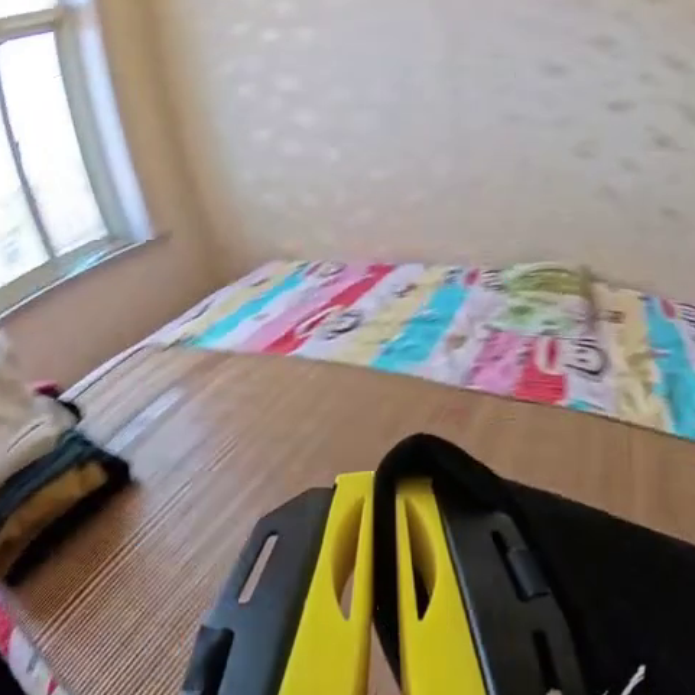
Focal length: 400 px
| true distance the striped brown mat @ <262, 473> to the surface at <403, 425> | 25 centimeters. |
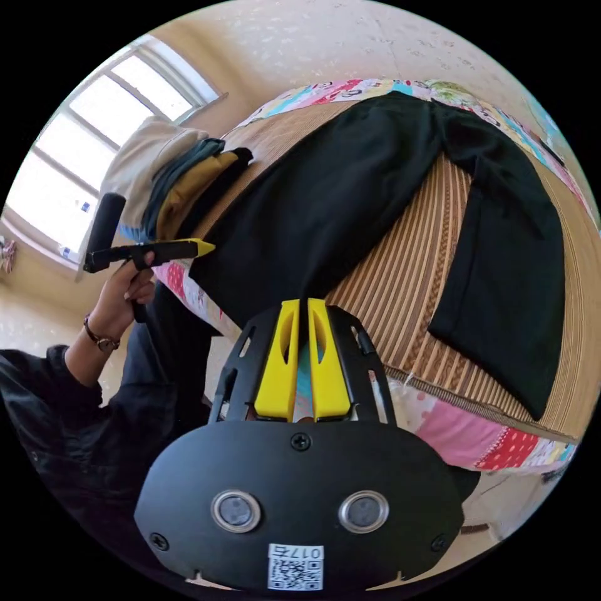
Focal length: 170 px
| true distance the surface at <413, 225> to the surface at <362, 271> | 9 centimeters. |
